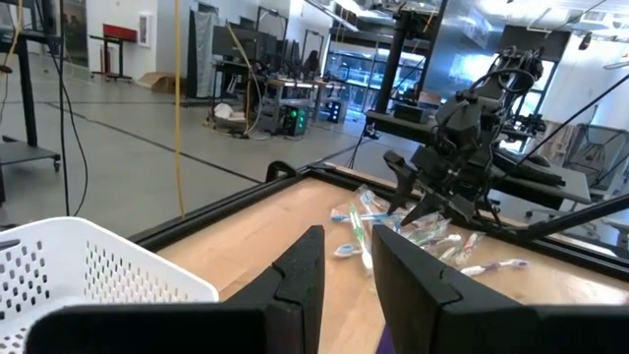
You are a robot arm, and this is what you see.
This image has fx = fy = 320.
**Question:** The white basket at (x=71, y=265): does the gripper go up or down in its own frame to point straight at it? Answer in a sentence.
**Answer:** In the gripper's own frame, pointing straight at the white basket at (x=71, y=265) requires the gripper to move down.

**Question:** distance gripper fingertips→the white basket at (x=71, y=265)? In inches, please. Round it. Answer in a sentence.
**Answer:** The gap from the gripper tips to the white basket at (x=71, y=265) is around 13 inches.

